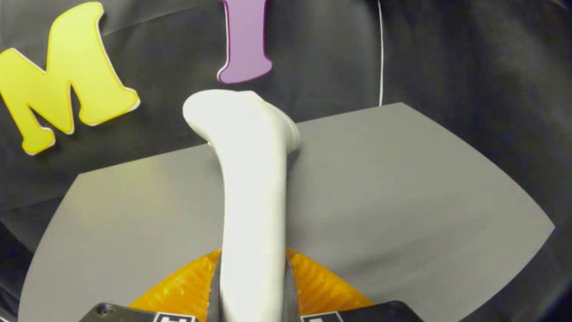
* **the spot at [169, 173] vs the spot at [213, 202] closest:** the spot at [213, 202]
* **the spot at [401, 51] camera depth:** 18.7 in
* **the spot at [61, 188] vs the grey tabletop located at [408, 196] nearer camera:** the grey tabletop located at [408, 196]
* **closer one (the spot at [393, 186], the spot at [456, 142]):** the spot at [393, 186]
